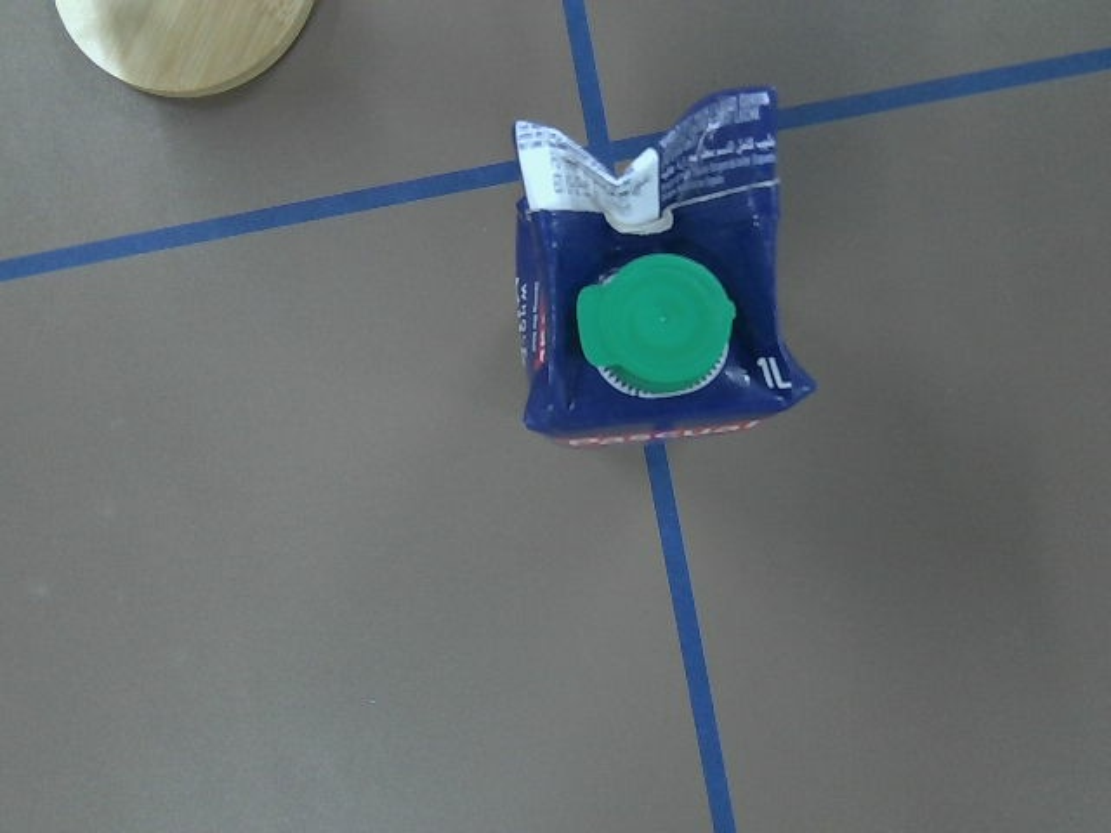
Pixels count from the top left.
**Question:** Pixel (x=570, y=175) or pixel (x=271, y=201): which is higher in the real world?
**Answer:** It's pixel (x=570, y=175).

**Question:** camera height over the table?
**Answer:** The camera is at 37.8 cm.

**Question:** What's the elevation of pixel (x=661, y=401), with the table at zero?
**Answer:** It's 18.6 cm up.

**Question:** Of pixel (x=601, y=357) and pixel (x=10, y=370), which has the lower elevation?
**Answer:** Pixel (x=10, y=370) is lower.

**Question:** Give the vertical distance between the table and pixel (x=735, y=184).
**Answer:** Its height is 19.5 cm.

